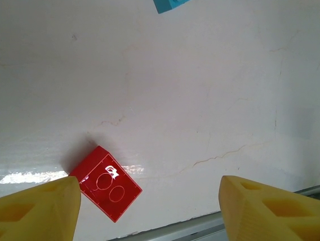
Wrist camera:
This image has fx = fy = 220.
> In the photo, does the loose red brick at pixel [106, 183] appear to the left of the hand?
yep
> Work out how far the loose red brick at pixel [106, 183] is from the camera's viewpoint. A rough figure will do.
approximately 0.16 m
